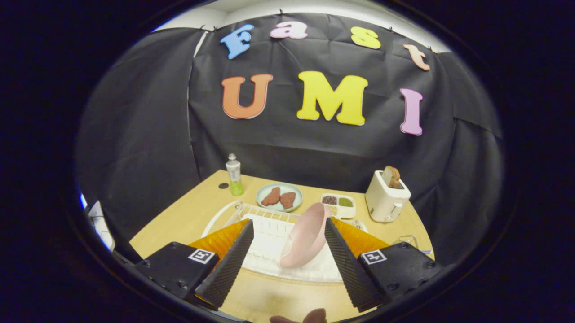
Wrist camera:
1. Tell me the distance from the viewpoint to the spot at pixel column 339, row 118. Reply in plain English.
It's roughly 64.5 cm from the lens.
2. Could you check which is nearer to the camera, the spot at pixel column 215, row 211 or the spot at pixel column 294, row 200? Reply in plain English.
It looks like the spot at pixel column 215, row 211 is nearer.
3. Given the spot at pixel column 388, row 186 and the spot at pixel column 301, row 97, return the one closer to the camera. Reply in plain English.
The spot at pixel column 388, row 186 is nearer.
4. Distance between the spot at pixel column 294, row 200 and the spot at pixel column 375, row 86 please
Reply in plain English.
That's roughly 75.8 cm.
